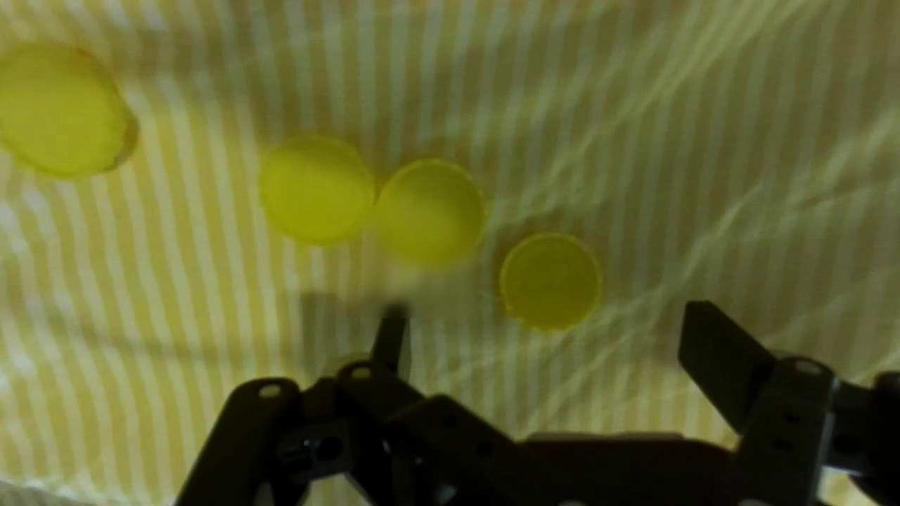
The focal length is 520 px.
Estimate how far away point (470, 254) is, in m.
0.159
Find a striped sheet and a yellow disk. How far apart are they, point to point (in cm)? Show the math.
Striped sheet: at (670, 128), depth ≈ 15.0 cm
Yellow disk: at (64, 109), depth ≈ 12.6 cm
Offset in the image plane ≈ 15.8 cm
Depth offset = 15.0 − 12.6 = 2.4 cm
Distance = √(offset in the image plane² + depth offset²) = √(15.8² + 2.4²) = 16.0 cm
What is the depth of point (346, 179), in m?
0.144
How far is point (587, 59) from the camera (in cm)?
13.8
